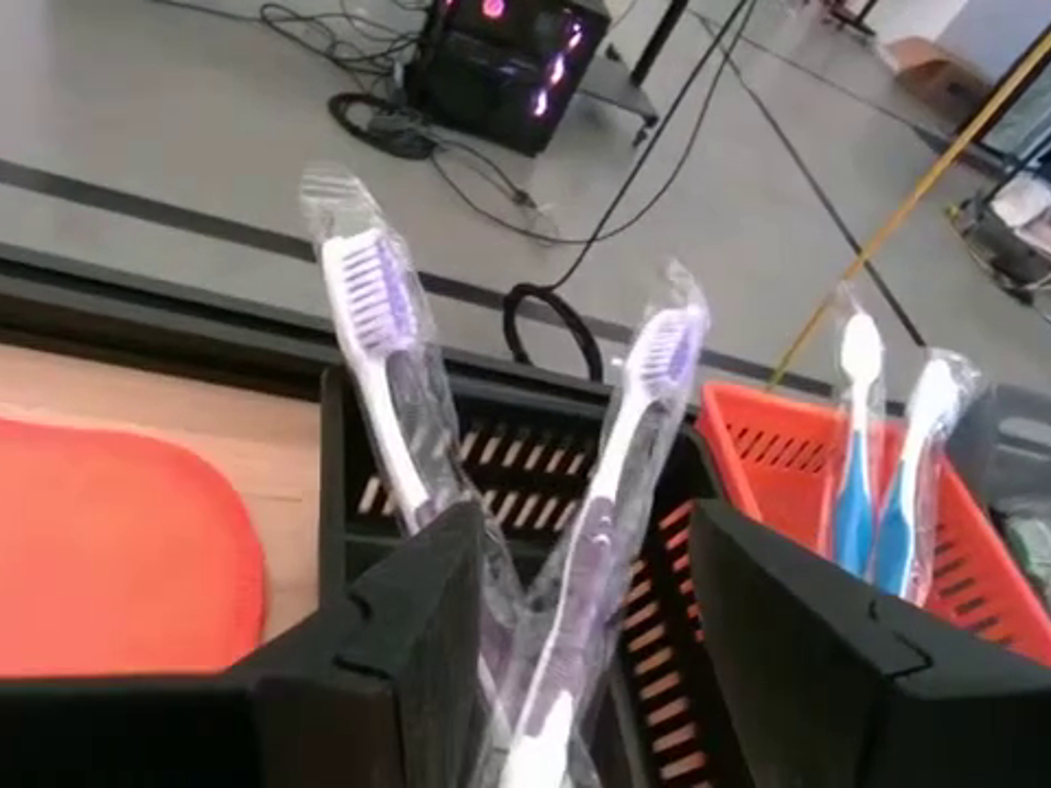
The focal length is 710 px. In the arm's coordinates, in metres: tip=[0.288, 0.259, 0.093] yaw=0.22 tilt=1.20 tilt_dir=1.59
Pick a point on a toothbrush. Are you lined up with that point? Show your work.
Toothbrush: pixel (660, 364)
Going straight down, the gripper lands at: (382, 727)
Offset right in the image ~ 0.045 m
Offset up in the image ~ 0.085 m
Image right, in the arm's axes = (cos(yaw), sin(yaw)) = (cos(0.22), sin(0.22)) = (0.976, 0.218)
Image up, in the arm's axes = (-sin(yaw), cos(yaw)) = (-0.218, 0.976)
Move = offset right * image right + offset up * image up = 0.045 * (0.976, 0.218) + 0.085 * (-0.218, 0.976) = (0.025, 0.093) m
Target = tip + move = (0.288, 0.259) + (0.025, 0.093) = (0.313, 0.352) m
Length of the move = sqrt(0.025**2 + 0.093**2) = 0.096 m
Lined up (within 0.02 m)? 0.096 >= 0.02, so no
